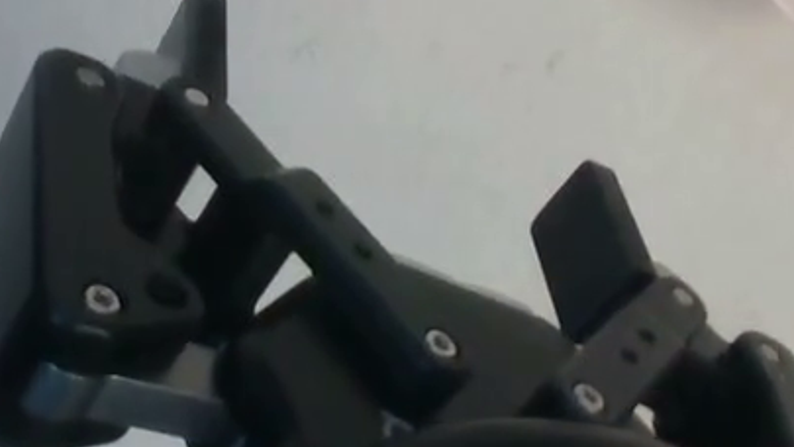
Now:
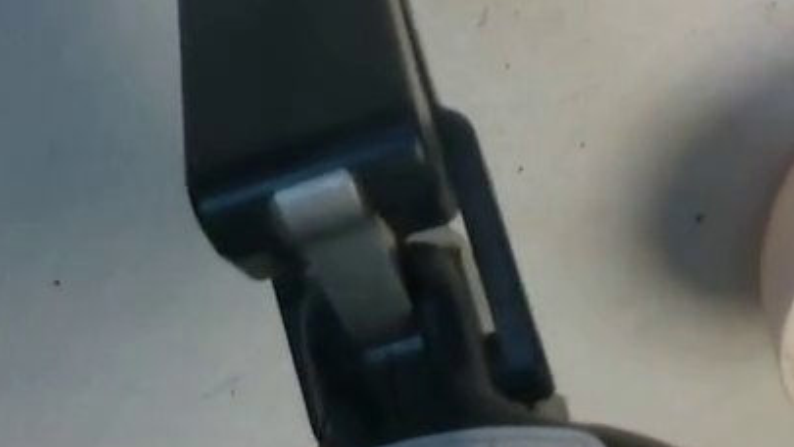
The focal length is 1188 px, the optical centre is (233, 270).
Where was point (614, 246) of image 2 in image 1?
out of view
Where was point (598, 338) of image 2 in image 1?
out of view
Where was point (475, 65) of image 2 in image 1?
out of view
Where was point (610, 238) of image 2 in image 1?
out of view
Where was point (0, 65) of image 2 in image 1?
out of view
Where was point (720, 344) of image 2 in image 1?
out of view
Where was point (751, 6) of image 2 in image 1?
out of view
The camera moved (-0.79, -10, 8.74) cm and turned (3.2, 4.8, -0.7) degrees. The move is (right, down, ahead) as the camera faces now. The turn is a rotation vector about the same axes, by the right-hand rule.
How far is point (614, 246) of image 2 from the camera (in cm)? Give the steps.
In image 1: out of view, so can't triangulate
Estimated depth ≈ 35.6 cm
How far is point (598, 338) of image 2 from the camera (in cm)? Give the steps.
In image 1: out of view, so can't triangulate
Estimated depth ≈ 38.1 cm
